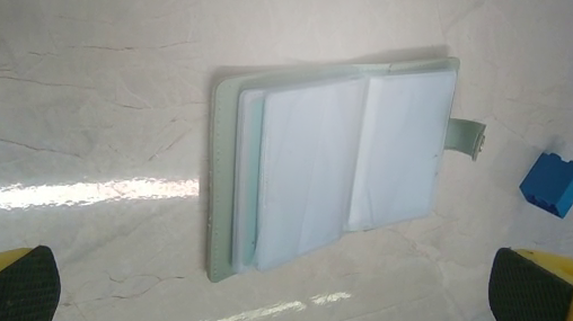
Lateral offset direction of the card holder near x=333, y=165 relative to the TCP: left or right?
Right

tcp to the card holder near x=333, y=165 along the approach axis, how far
12.4 centimeters

